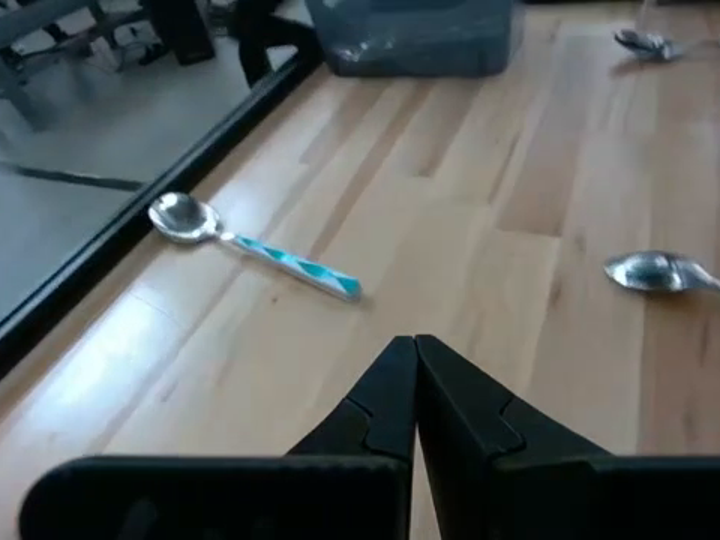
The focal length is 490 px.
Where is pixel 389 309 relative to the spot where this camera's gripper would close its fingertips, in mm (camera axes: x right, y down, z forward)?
(2, 1, 149)

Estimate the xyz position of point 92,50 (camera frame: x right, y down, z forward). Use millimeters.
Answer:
(-1940, -1594, 3561)

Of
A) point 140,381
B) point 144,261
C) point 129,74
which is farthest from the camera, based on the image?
point 129,74

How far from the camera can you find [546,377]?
0.693 ft

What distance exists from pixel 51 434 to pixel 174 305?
9.0 centimetres

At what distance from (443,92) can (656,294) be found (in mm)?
265

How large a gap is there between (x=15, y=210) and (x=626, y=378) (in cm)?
274.4

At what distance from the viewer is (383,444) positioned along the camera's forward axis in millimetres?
60

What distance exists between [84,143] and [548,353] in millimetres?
3049

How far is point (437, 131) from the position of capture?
37.7cm

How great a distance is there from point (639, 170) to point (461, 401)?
0.943 ft

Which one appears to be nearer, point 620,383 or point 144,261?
point 620,383

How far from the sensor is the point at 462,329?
0.785 feet

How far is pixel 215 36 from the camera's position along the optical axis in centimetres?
346.9

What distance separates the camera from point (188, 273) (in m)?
0.31

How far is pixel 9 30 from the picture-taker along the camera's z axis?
283.4 cm

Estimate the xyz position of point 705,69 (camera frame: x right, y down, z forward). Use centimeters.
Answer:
(26.8, -15.5, 36.6)

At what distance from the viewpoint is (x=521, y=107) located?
0.38m

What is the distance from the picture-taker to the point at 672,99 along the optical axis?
34.5 cm

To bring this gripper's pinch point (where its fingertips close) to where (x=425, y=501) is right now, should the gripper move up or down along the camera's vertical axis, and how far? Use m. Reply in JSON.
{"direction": "down", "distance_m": 0.069}

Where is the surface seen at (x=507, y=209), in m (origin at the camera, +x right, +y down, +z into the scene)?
(0.091, -0.037, 0.297)

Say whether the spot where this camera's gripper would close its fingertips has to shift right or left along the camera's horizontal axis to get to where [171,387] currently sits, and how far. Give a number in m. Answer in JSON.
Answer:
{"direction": "left", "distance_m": 0.109}

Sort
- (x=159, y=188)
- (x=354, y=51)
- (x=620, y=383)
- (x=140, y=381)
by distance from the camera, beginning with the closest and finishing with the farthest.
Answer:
(x=620, y=383) < (x=140, y=381) < (x=159, y=188) < (x=354, y=51)

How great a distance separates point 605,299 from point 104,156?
2.77 metres

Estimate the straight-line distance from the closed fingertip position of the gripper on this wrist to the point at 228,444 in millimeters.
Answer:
144

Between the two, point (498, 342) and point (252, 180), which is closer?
point (498, 342)

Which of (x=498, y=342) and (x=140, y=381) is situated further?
(x=140, y=381)
